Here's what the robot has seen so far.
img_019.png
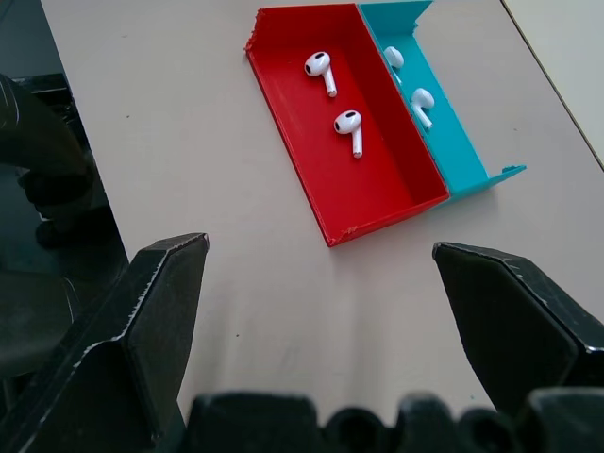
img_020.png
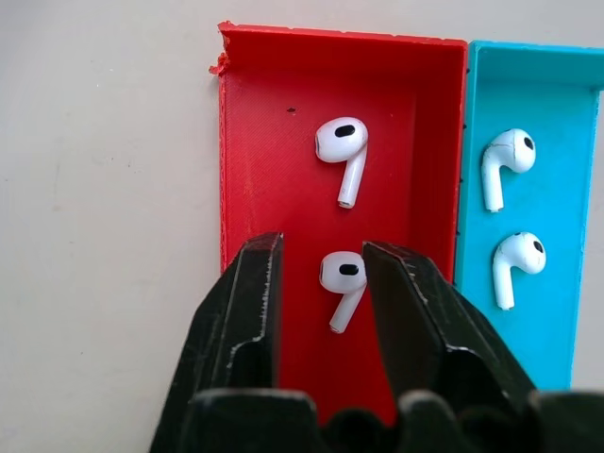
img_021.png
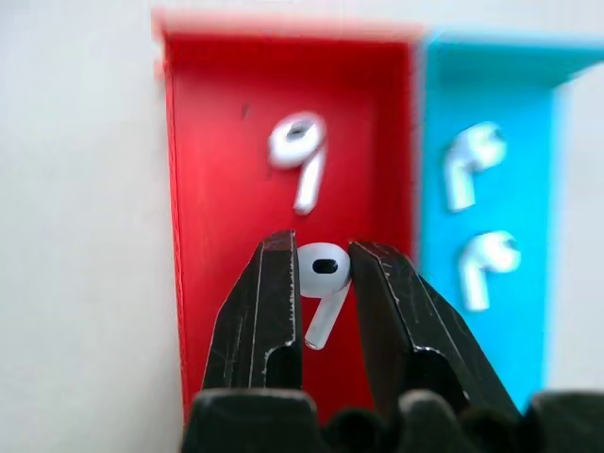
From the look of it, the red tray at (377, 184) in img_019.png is 25.1cm from the camera.
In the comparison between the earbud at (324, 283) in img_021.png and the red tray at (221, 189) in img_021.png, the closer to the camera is the earbud.
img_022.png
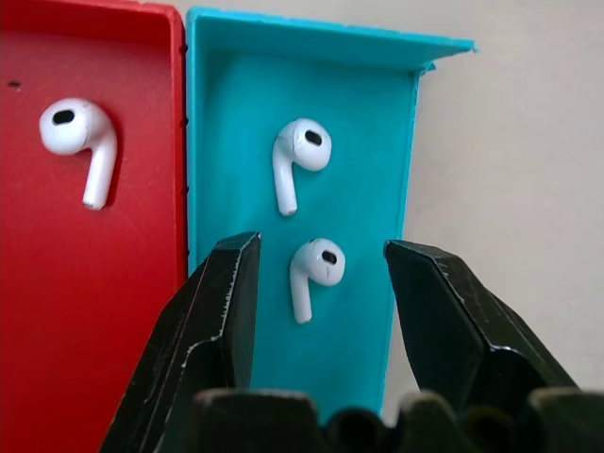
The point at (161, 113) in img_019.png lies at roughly 23.0cm from the camera.
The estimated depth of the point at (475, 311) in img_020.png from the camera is 6.7cm.
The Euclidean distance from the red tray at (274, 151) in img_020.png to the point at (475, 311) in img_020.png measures 9.1cm.
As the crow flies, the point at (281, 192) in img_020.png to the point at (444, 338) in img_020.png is 8.8cm.
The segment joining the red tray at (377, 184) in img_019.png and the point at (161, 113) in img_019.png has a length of 14.7cm.
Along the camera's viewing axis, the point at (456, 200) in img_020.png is 11.3cm out.
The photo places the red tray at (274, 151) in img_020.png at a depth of 13.6cm.
